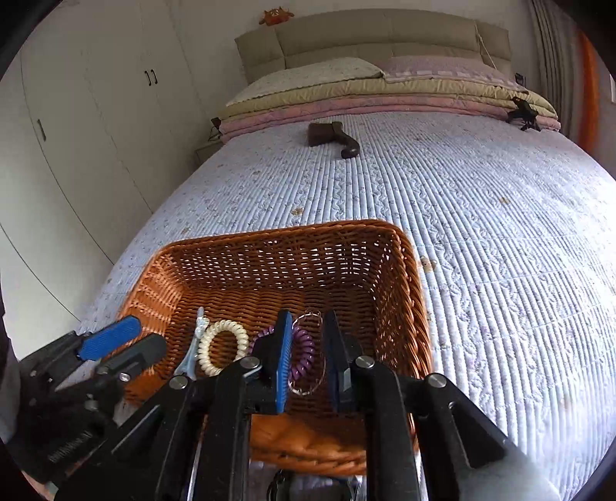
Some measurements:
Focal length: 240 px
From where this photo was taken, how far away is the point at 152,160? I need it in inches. about 44.5 inches
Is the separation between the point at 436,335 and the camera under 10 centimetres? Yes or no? no
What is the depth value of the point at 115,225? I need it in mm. about 918 millimetres
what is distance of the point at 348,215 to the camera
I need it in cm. about 32.7 centimetres
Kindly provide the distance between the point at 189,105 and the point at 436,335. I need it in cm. about 196.8 centimetres
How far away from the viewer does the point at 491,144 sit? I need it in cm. about 43.9 centimetres
